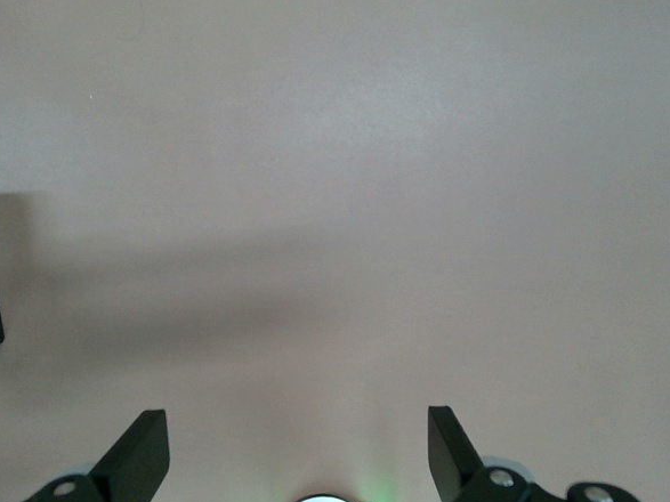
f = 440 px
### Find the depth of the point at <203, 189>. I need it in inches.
24.8

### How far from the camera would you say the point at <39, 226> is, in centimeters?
63.4

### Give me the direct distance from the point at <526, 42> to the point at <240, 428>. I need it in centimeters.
71.1

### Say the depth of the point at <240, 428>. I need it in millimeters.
703

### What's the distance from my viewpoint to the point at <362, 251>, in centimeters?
65.3

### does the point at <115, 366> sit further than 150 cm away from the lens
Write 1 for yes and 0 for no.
0

